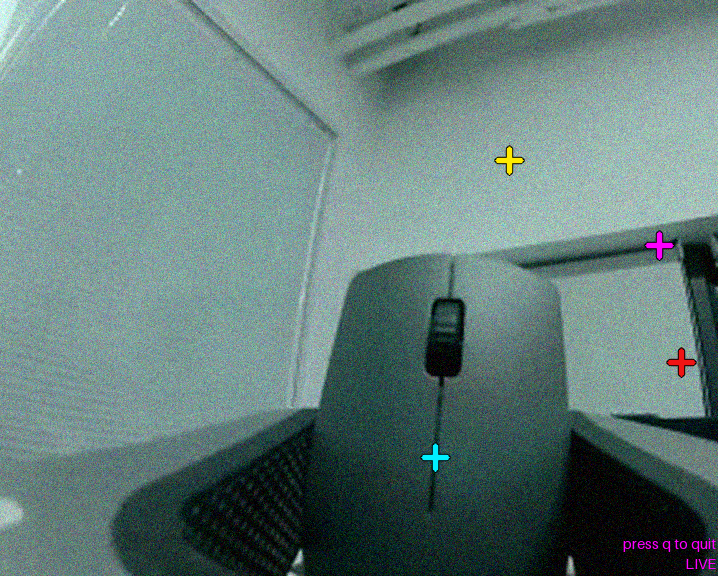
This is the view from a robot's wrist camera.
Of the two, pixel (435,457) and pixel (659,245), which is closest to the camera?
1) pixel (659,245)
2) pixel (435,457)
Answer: 2)
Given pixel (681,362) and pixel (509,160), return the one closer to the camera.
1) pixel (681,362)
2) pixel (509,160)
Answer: 1)
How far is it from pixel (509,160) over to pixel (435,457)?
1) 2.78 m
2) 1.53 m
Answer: 2)
